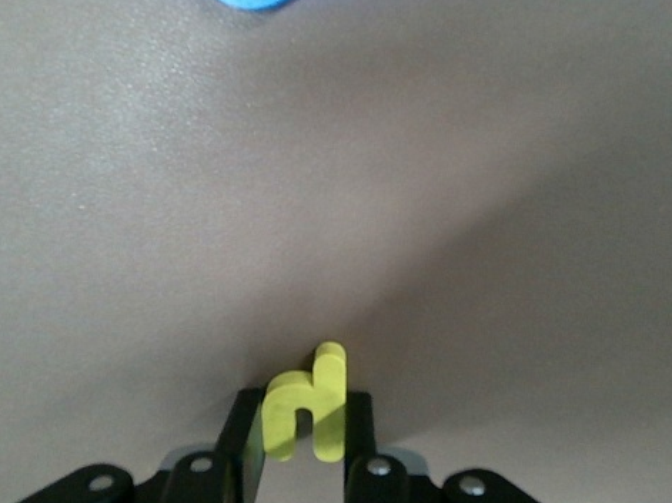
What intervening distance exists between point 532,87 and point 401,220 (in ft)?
0.148

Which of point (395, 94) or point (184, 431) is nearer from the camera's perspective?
point (395, 94)

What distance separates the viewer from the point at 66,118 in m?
0.137

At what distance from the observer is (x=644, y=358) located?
151 mm

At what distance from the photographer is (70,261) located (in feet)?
0.489

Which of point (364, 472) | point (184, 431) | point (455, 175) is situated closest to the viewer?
point (364, 472)

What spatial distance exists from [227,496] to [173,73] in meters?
0.097

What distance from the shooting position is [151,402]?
0.162m

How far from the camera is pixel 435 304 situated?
149mm

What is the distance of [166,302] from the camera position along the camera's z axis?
0.152 metres

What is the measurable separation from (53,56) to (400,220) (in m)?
0.094

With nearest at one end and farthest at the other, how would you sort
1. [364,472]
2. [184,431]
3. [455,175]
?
[364,472] < [455,175] < [184,431]

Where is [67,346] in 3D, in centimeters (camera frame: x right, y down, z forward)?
(-7.6, 2.7, 15.7)

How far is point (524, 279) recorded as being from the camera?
145 millimetres

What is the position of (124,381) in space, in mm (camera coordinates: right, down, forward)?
(-60, 37, 160)

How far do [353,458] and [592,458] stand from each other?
8.1 cm

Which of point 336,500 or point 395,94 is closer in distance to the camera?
point 395,94

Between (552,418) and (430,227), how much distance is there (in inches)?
2.66

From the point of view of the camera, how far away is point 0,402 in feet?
0.539

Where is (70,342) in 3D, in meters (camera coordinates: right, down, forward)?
(-0.075, 0.026, 0.157)

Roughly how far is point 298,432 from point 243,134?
0.087 metres

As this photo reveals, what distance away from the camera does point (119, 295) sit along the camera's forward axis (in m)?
0.152
